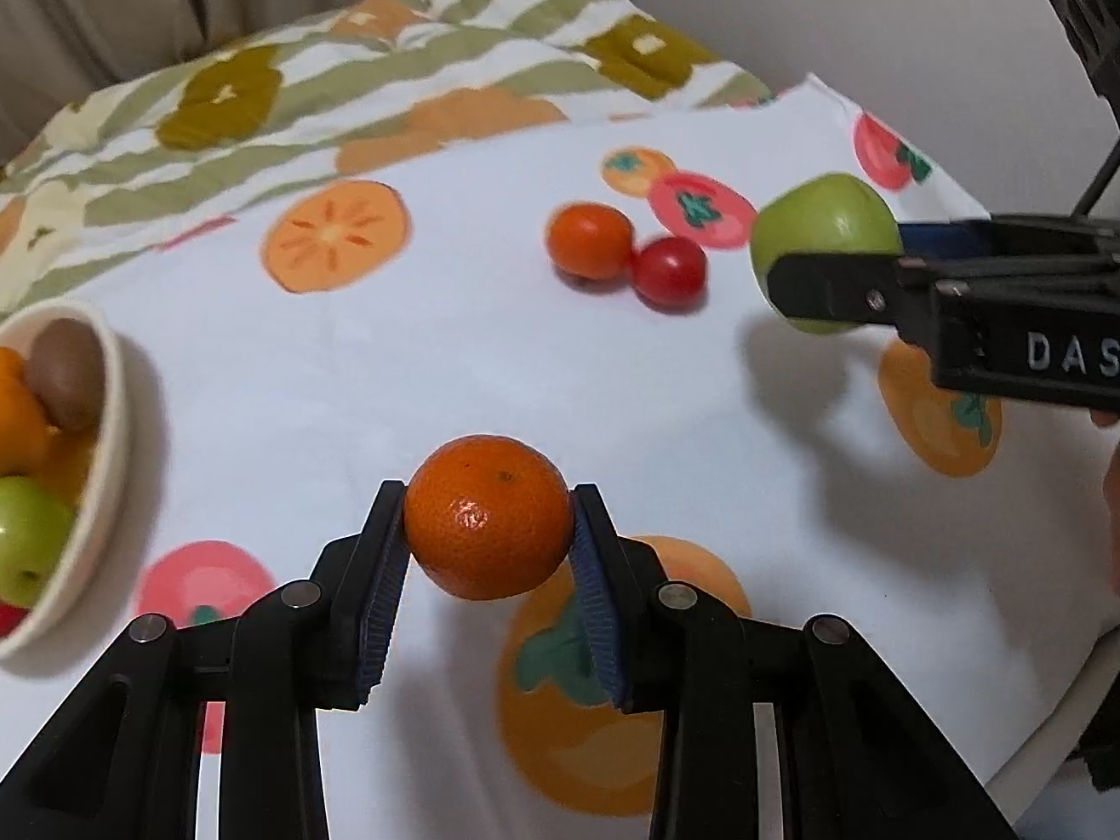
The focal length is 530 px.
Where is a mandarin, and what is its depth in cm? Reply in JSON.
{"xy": [488, 517], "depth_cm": 9.8}
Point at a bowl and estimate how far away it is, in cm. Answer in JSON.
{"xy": [113, 438], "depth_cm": 16.7}
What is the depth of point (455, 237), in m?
0.25
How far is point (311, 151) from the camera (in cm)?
61.9
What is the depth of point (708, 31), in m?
0.90
